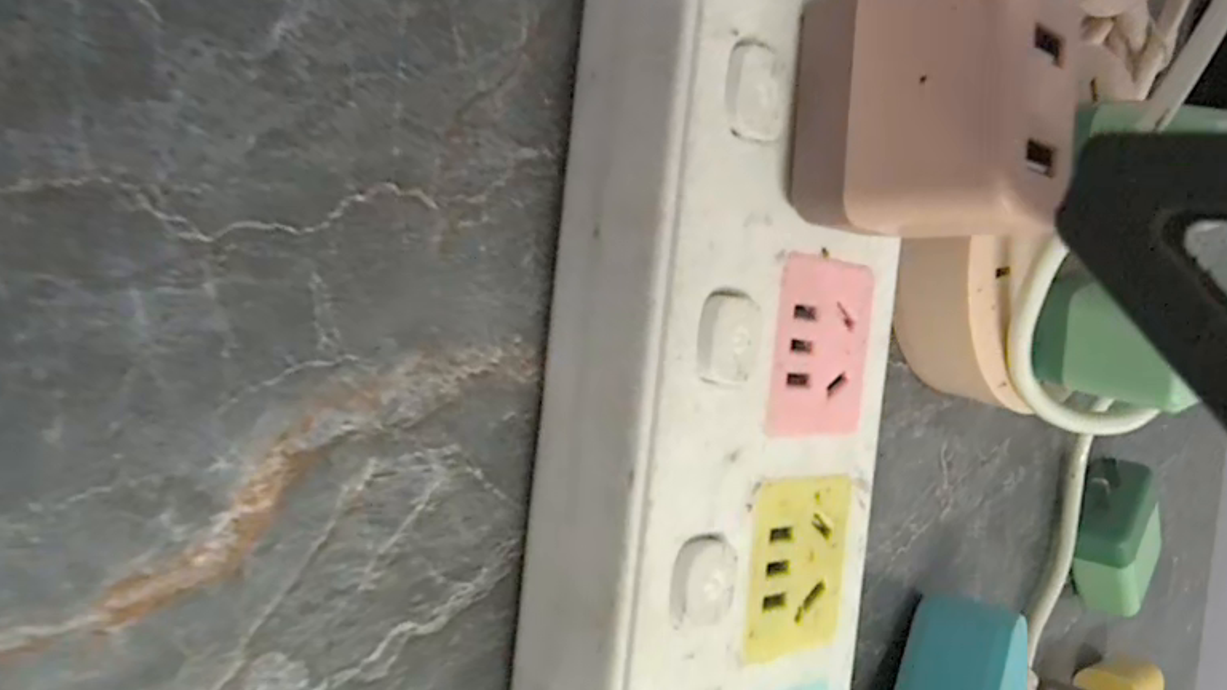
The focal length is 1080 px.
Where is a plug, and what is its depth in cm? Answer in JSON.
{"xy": [945, 64], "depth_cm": 18.0}
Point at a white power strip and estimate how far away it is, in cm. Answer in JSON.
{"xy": [700, 510], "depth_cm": 18.9}
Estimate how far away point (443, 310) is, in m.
0.177
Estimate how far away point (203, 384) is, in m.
0.147
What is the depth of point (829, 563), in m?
0.225
